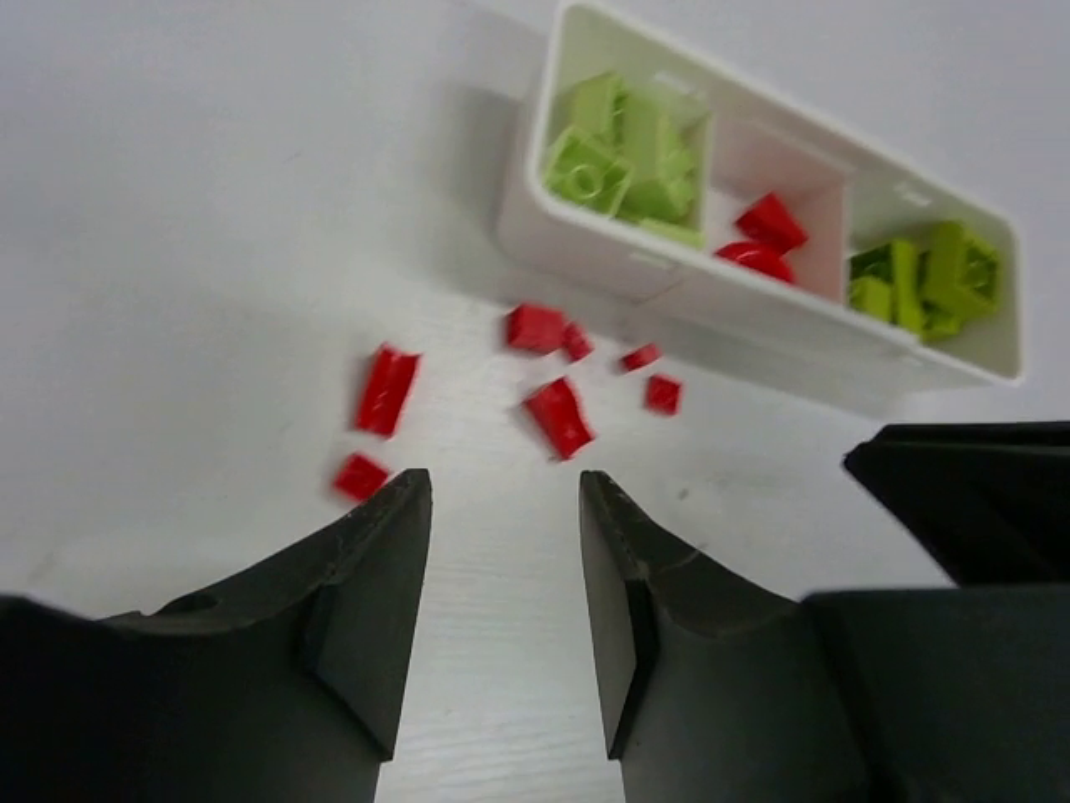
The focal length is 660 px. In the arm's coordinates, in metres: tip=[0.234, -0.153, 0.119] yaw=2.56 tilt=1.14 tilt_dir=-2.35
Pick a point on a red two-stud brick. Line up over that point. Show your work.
Red two-stud brick: at (361, 475)
Going straight down, the gripper lands at: (403, 509)
Offset right in the image ≈ -0.019 m
Offset up in the image ≈ 0.012 m
Image right, in the arm's axes = (cos(yaw), sin(yaw)) = (cos(2.56), sin(2.56)) = (-0.836, 0.549)
Image up, in the arm's axes = (-sin(yaw), cos(yaw)) = (-0.549, -0.836)
Move = offset right × image right + offset up × image up = -0.019 × (-0.836, 0.549) + 0.012 × (-0.549, -0.836) = (0.009, -0.020) m
Goal = tip + move = (0.234, -0.153) + (0.009, -0.020) = (0.243, -0.173) m
Distance to move = √(0.009² + (-0.020)²) = 0.022 m
Already lined up (within 0.02 m)? 0.022 ≥ 0.02, so no
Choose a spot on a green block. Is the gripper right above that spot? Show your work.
Green block: at (963, 268)
Going straight down, the gripper lands at: (403, 509)
Offset right in the image ≈ 0.275 m
Offset up in the image ≈ 0.127 m
Image right, in the arm's axes = (cos(yaw), sin(yaw)) = (cos(2.56), sin(2.56)) = (-0.836, 0.549)
Image up, in the arm's axes = (-sin(yaw), cos(yaw)) = (-0.549, -0.836)
Move = offset right × image right + offset up × image up = 0.275 × (-0.836, 0.549) + 0.127 × (-0.549, -0.836) = (-0.300, 0.045) m
Goal = tip + move = (0.234, -0.153) + (-0.300, 0.045) = (-0.066, -0.108) m
Distance to move = √((-0.300)² + 0.045²) = 0.303 m
Lined up (within 0.02 m)? 0.303 ≥ 0.02, so no
